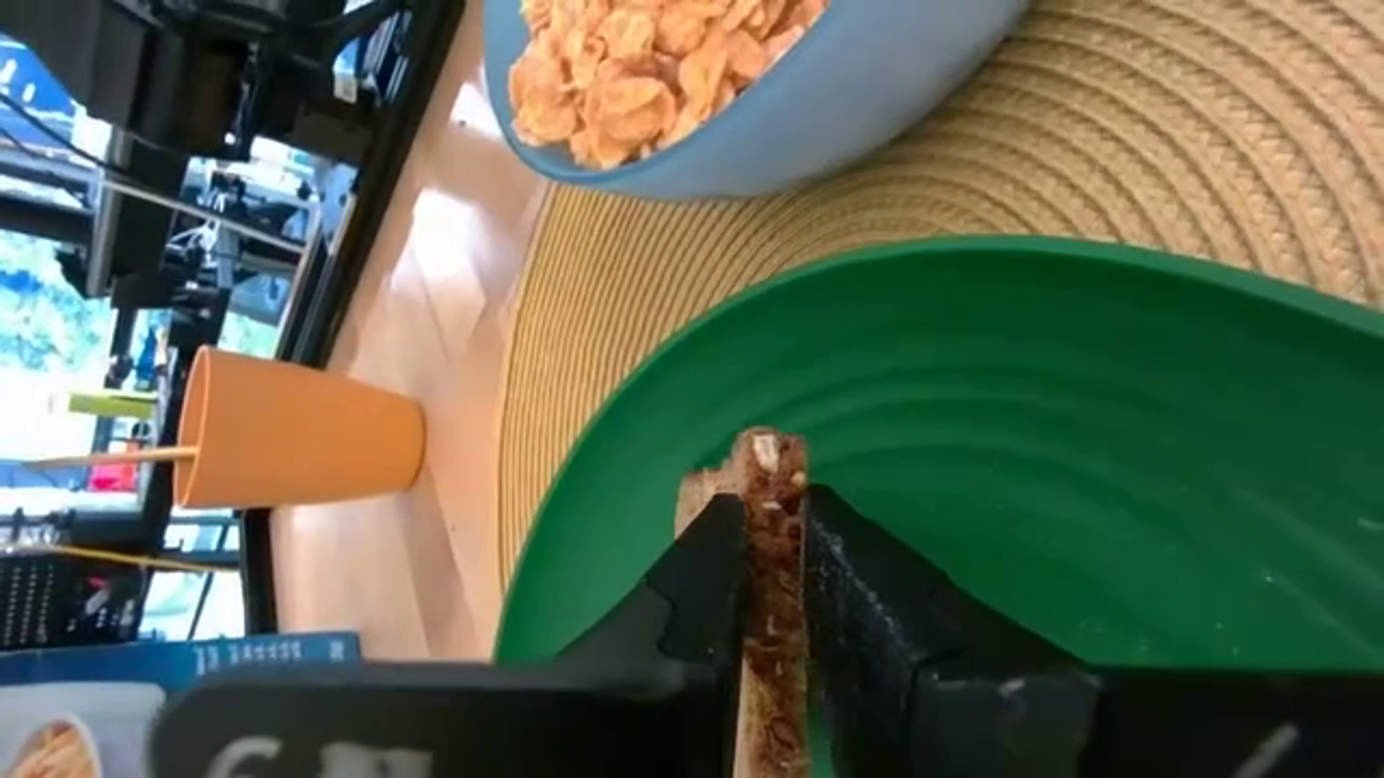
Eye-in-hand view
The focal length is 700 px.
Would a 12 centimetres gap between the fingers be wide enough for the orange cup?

Yes

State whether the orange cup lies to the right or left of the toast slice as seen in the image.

left

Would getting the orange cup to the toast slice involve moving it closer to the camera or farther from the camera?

closer

